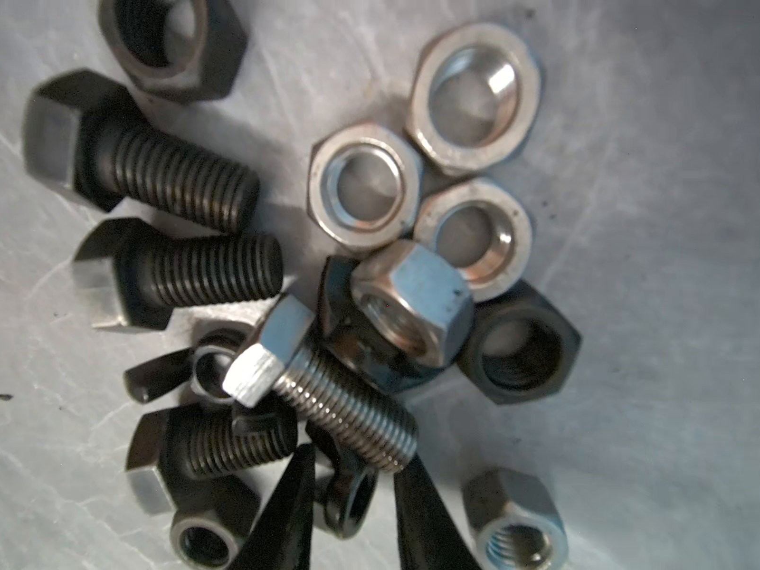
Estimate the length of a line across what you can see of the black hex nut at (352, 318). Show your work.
Physical size ≈ 3.2 cm
Edge pixels: (321, 278), (406, 389)
Apparent size = sqrt((406 - 321)^2 + (389 - 278)^2) = 140 px
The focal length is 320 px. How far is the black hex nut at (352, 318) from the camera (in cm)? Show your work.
Distance = focal length * physical size / apparent size = 320 * 3.2 / 140 = 7.3 cm
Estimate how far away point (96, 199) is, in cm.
6.8
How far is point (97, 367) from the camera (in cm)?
10.2
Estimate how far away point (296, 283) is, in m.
0.086
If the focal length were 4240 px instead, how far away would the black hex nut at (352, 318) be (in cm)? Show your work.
Distance = focal length * physical size / apparent size = 4240 * 3.2 / 140 = 96.9 cm
